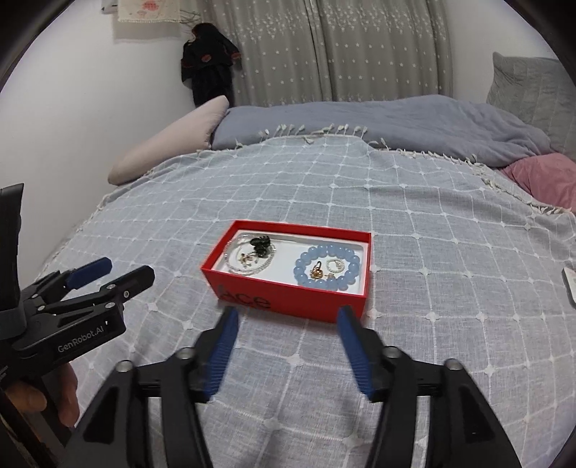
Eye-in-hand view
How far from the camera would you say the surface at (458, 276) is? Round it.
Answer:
23 cm.
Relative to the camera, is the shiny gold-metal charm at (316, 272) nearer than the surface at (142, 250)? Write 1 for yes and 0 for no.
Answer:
1
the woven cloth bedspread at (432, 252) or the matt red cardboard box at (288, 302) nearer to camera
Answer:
The matt red cardboard box.
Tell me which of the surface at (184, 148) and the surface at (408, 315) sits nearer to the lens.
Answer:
The surface at (408, 315).
